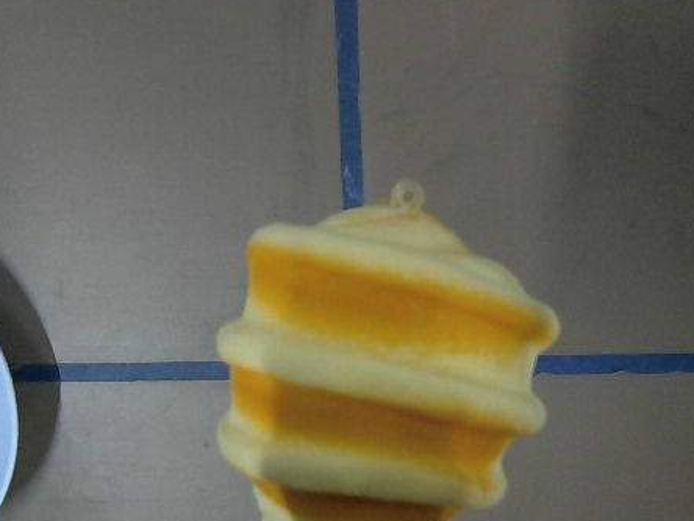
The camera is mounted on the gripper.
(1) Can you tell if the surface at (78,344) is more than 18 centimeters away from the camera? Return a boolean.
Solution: True
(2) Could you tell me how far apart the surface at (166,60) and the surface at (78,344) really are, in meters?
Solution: 0.146 meters
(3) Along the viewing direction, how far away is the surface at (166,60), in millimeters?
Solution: 328 millimeters
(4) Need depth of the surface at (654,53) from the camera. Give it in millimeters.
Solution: 320 millimeters
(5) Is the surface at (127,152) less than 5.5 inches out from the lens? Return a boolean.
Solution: False
